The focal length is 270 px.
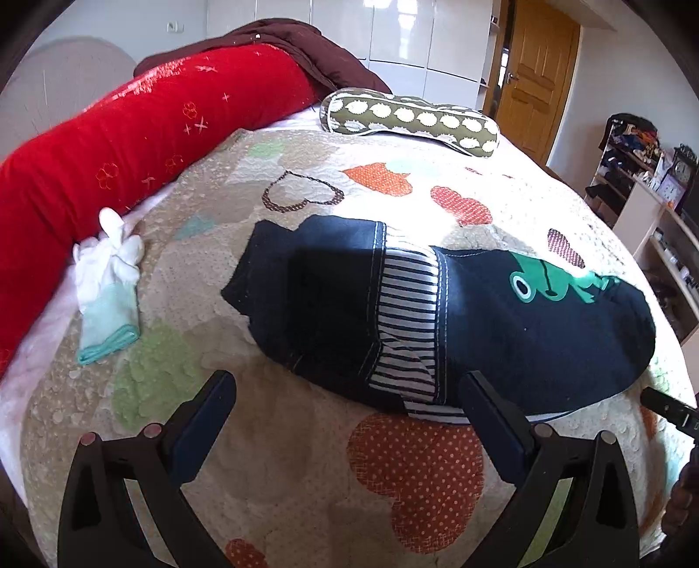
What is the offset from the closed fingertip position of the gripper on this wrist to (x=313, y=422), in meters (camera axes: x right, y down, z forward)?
(-0.020, 0.040, 0.012)

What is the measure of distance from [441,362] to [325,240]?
100 millimetres

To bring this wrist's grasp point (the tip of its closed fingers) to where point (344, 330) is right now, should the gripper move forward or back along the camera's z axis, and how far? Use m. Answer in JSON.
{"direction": "forward", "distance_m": 0.023}

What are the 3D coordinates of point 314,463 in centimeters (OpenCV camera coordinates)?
(-1.8, 9.3, 12.6)

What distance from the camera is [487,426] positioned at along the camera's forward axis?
0.074 m

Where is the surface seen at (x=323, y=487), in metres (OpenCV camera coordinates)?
(-0.013, 0.103, 0.116)

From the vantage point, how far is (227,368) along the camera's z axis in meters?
0.159

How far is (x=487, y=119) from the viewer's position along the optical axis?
17.27 inches

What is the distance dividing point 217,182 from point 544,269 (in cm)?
43.0

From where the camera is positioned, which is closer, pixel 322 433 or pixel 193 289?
pixel 322 433

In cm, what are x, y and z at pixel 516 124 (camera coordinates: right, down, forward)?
(168.4, -169.2, 189.4)

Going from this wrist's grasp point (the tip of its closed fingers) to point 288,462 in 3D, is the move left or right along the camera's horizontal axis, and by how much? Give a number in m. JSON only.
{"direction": "left", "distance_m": 0.032}

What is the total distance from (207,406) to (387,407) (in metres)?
0.101

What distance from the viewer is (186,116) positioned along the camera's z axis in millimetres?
287

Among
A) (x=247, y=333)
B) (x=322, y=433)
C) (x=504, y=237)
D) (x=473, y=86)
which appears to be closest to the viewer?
(x=322, y=433)

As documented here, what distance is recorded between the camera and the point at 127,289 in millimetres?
180

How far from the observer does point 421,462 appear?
0.417ft

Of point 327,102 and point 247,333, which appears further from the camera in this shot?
point 327,102

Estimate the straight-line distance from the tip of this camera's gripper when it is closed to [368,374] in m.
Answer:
0.024

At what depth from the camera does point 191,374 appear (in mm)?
152

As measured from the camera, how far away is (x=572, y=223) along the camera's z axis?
33.4cm

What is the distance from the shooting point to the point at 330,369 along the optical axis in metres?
0.150

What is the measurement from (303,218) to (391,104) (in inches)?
15.70

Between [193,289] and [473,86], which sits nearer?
[193,289]

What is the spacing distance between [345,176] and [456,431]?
337 mm

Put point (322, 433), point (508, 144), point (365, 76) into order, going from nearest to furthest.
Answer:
point (322, 433), point (365, 76), point (508, 144)

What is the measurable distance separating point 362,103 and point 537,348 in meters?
0.541
